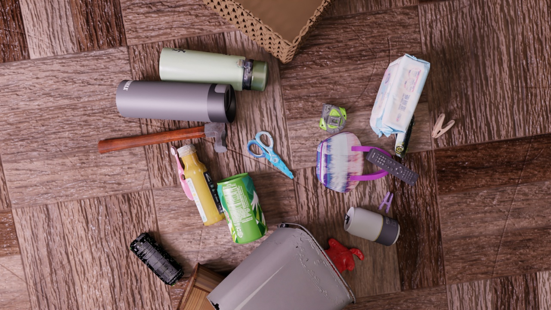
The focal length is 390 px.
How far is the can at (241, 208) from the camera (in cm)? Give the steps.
Edge pixels: (232, 176), (253, 241)
Real size across the line of sight: about 15.5 cm
Size in pixels = sqrt((253 - 232)^2 + (241 - 176)^2) = 68 px
Depth = focal length * real size / size in pixels = 390 * 15.5 / 68 = 88.9 cm
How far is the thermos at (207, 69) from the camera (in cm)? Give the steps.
Edge pixels: (159, 63), (267, 76)
Real size across the line of sight: about 24.0 cm
Size in pixels = sqrt((267 - 159)^2 + (76 - 63)^2) = 109 px
Depth = focal length * real size / size in pixels = 390 * 24.0 / 109 = 85.9 cm
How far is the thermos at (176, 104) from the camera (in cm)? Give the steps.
Edge pixels: (115, 96), (236, 103)
Real size across the line of sight: about 26.0 cm
Size in pixels = sqrt((236 - 115)^2 + (103 - 96)^2) = 121 px
Depth = focal length * real size / size in pixels = 390 * 26.0 / 121 = 83.8 cm
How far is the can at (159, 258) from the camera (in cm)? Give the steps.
Edge pixels: (136, 238), (178, 280)
Real size across the line of sight: about 13.9 cm
Size in pixels = sqrt((178 - 136)^2 + (280 - 238)^2) = 59 px
Depth = focal length * real size / size in pixels = 390 * 13.9 / 59 = 91.9 cm
